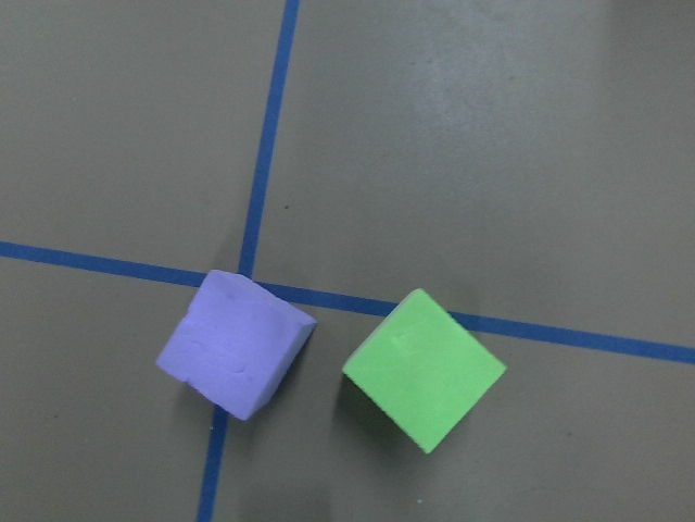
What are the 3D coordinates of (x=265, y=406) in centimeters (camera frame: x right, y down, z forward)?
(-5.0, 8.9, 30.2)

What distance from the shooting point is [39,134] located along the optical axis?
324 mm

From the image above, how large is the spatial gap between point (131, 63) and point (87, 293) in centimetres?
14.9

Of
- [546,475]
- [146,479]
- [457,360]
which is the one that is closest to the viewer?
[457,360]

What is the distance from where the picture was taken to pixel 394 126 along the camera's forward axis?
0.305 metres

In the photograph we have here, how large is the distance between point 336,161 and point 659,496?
26.7 centimetres

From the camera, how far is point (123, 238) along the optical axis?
31.5 centimetres

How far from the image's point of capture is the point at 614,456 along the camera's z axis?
283mm

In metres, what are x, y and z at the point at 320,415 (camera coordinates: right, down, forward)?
(-0.016, 0.093, 0.299)

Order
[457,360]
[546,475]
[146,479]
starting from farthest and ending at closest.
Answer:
[146,479], [546,475], [457,360]

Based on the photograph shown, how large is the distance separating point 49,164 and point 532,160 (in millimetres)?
303

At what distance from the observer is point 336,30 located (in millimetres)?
311

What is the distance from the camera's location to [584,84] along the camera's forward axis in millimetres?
296

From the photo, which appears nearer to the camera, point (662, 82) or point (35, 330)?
point (662, 82)

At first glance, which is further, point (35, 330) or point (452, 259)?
point (35, 330)

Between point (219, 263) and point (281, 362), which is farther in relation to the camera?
point (219, 263)

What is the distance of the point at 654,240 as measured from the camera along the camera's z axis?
0.944 feet

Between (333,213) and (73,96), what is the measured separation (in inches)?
7.37

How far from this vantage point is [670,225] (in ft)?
0.943

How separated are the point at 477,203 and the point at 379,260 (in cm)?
6.7

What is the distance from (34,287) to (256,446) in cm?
17.4

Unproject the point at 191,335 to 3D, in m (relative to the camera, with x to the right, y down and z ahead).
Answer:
(-0.077, 0.038, 0.248)

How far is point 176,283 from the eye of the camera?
0.311 meters
